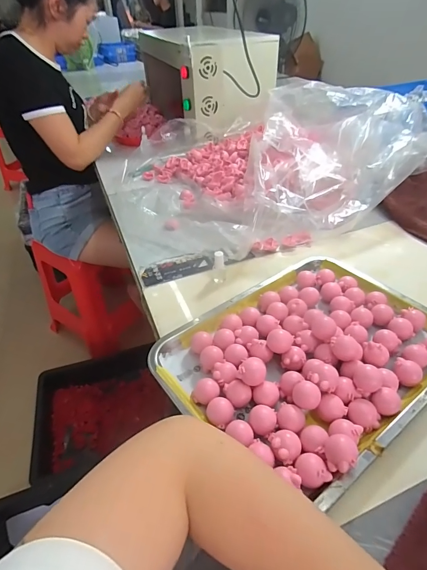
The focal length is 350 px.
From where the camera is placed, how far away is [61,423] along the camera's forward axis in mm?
1179

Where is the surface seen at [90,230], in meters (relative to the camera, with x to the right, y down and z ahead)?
(-0.390, -0.174, 1.099)

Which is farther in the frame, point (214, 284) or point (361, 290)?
point (214, 284)

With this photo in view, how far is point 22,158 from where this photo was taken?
1.07 meters

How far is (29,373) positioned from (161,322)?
121.8 cm

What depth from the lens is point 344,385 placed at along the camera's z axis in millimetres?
382

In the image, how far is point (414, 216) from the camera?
26.32 inches

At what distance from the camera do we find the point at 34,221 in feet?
3.67

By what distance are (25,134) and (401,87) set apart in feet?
4.18

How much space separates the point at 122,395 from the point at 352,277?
1.00m

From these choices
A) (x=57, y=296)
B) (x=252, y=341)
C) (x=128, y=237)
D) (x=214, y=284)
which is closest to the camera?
(x=252, y=341)

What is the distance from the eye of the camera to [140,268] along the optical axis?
0.62 metres

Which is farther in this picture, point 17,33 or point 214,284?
point 17,33

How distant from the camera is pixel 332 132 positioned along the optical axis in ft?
2.41

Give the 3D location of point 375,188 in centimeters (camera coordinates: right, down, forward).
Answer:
(30.4, -18.2, 64.8)

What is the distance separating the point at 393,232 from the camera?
67.4 centimetres

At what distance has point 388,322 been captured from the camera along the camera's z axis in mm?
464

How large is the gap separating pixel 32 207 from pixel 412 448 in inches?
45.69

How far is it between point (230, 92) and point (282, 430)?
0.88 m

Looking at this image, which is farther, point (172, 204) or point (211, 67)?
point (211, 67)

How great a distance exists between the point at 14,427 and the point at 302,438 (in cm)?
140.1

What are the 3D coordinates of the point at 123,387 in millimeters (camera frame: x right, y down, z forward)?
(-332, 380, 1277)

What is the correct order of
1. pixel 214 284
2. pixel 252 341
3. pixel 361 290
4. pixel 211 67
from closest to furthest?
pixel 252 341, pixel 361 290, pixel 214 284, pixel 211 67
